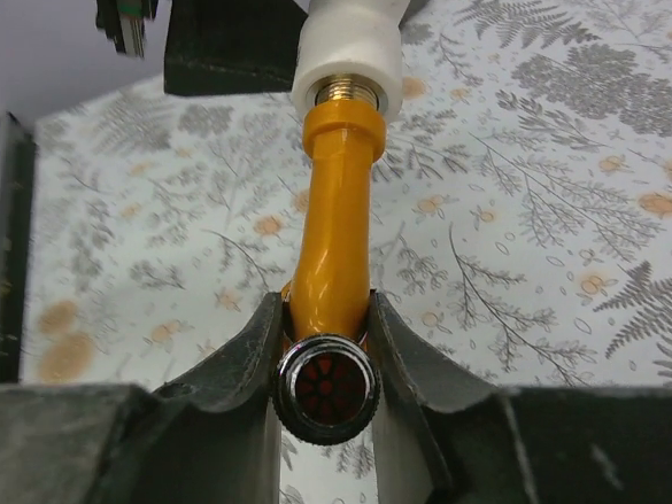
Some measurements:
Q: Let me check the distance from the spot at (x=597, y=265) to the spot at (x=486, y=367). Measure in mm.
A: 97 millimetres
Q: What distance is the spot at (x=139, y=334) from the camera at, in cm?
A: 29.6 centimetres
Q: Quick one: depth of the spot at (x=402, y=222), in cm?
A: 31.7 centimetres
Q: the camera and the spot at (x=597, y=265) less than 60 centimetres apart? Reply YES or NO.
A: YES
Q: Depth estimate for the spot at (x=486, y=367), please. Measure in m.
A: 0.240 metres
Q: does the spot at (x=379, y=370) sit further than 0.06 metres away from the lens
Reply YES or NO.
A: YES
